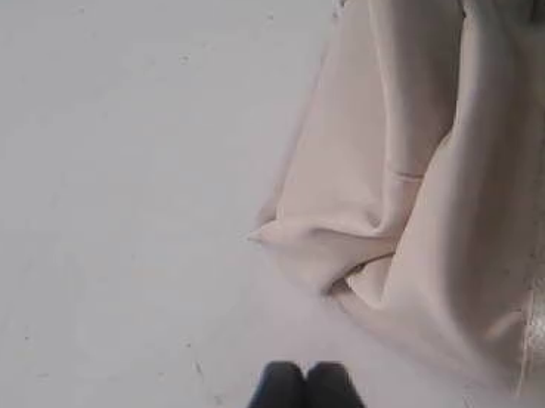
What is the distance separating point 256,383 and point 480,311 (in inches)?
3.46

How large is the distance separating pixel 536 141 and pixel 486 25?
4.3 centimetres

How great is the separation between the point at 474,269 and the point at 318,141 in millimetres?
126

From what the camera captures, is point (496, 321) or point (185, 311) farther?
point (185, 311)

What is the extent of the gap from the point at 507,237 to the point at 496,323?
27mm

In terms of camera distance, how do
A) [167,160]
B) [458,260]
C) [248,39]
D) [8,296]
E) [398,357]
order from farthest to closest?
[248,39]
[167,160]
[8,296]
[398,357]
[458,260]

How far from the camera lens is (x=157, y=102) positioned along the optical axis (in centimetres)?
42.2

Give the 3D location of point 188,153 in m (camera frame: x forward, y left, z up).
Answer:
(0.380, 0.044, 0.026)

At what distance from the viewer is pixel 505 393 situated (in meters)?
0.243

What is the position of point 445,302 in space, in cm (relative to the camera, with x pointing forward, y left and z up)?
(21.4, -5.1, -2.9)

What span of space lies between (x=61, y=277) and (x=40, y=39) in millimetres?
238

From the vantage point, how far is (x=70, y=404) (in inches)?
10.66

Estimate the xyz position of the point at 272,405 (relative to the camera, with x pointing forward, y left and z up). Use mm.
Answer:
(99, 0, -27)

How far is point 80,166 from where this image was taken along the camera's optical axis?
38.6 cm

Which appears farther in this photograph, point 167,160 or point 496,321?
point 167,160

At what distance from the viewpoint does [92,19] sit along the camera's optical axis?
0.513m

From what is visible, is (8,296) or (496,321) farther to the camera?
(8,296)

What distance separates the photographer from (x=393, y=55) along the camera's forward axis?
21.1 centimetres

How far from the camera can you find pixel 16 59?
485 millimetres

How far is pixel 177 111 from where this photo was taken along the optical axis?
0.412 m

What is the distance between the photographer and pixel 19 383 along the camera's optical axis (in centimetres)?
28.2

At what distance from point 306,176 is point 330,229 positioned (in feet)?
0.141

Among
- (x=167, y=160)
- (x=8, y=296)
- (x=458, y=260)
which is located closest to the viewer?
(x=458, y=260)
